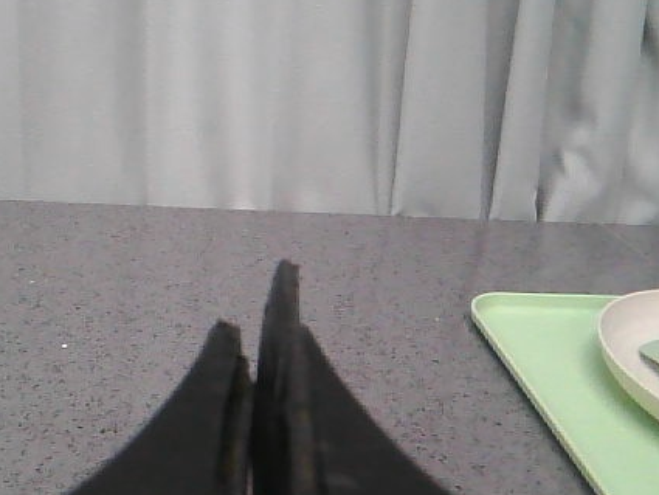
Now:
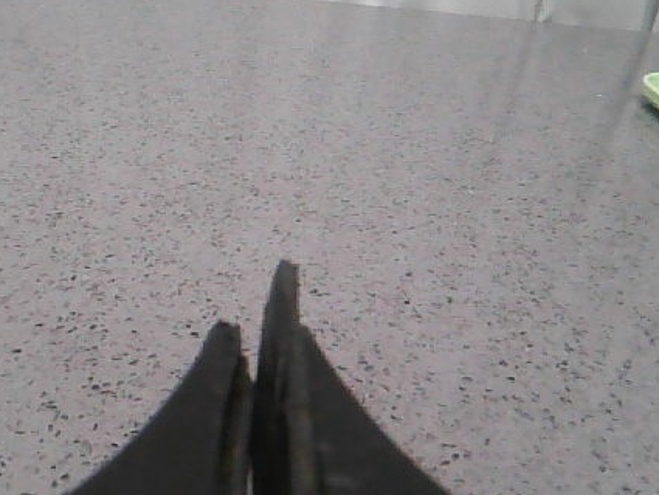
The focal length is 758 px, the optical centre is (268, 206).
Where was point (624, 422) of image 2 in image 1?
out of view
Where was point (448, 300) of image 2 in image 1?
out of view
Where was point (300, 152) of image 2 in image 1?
hidden
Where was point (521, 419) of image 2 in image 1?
out of view
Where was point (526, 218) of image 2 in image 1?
out of view
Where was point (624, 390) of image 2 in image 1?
out of view
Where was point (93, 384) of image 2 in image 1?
out of view
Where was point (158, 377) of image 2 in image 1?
out of view
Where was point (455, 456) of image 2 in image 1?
out of view
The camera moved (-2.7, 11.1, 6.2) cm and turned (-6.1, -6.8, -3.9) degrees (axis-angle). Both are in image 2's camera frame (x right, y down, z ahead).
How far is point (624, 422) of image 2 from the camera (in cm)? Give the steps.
Match in image 1: out of view, so can't triangulate
Estimated depth ≈ 22.6 cm
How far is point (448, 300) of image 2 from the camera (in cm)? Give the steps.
Match in image 1: out of view, so can't triangulate
Estimated depth ≈ 27.6 cm
